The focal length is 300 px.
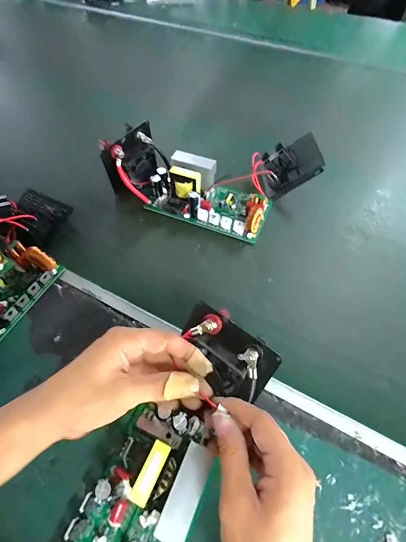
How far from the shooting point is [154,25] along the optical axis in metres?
1.02

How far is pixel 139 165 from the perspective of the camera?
1.587 ft

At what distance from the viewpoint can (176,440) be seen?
1.014 ft

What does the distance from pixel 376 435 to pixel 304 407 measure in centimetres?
7.6

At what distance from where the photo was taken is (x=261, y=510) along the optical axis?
7.52 inches

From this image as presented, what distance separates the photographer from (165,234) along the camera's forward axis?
475 mm

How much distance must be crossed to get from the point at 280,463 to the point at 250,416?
0.04m

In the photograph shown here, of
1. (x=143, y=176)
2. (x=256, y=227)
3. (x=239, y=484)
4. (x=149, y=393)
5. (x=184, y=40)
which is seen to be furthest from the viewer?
(x=184, y=40)

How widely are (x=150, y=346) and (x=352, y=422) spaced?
0.23m

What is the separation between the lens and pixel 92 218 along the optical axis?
1.659 feet

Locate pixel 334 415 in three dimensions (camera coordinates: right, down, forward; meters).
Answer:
(0.140, 0.154, 0.324)

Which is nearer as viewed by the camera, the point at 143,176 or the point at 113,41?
the point at 143,176

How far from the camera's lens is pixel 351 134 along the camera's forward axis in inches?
33.51

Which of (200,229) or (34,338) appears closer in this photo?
(34,338)

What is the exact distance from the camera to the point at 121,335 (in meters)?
0.26

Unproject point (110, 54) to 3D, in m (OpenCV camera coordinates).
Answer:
(-0.366, -0.861, 1.208)

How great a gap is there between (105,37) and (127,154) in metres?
0.96

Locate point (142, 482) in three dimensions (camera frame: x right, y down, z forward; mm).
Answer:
(-50, 174, 250)

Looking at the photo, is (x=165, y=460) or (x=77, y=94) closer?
(x=165, y=460)

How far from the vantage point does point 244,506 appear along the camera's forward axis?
0.645 ft

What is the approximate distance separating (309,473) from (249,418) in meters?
0.05

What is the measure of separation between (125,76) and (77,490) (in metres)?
1.58

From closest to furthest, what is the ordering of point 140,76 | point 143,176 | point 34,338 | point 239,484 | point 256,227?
point 239,484, point 34,338, point 256,227, point 143,176, point 140,76
